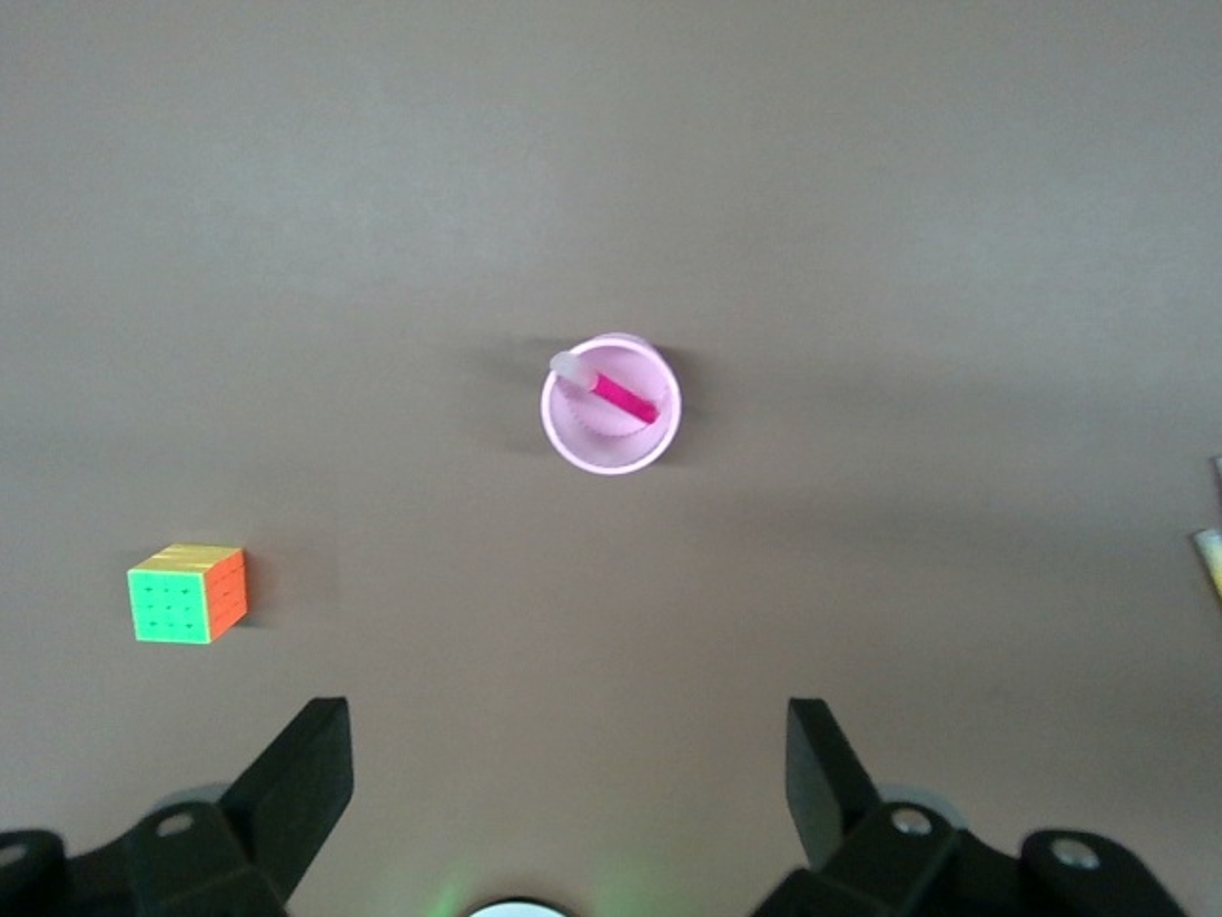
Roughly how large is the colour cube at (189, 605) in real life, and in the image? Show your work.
True size ≈ 8.1 cm
Edges: (189, 545), (189, 644)
Apparent size = 644 - 545 = 99 px
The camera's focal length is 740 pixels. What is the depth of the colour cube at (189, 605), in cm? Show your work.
Distance from the camera = focal length × true size / apparent size = 740 × 8.1 / 99 = 60.5 cm
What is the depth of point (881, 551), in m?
0.60
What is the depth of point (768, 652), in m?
0.62
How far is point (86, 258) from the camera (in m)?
0.57
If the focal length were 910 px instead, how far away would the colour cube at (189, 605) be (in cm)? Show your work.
Distance from the camera = focal length × true size / apparent size = 910 × 8.1 / 99 = 74.5 cm
